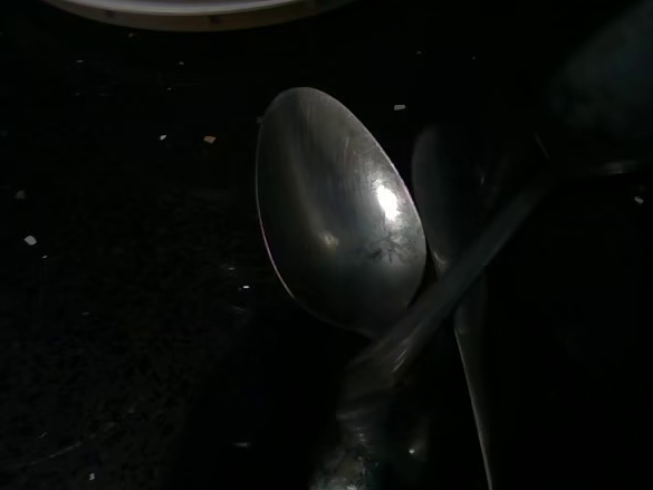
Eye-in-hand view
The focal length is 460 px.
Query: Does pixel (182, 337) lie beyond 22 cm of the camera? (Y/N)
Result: N.
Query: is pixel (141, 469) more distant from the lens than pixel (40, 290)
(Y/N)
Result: N.
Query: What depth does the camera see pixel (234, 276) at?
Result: Approximately 10.4 cm.
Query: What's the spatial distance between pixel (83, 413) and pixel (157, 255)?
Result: Approximately 4.0 cm.
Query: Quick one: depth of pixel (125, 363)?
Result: Approximately 10.2 cm.
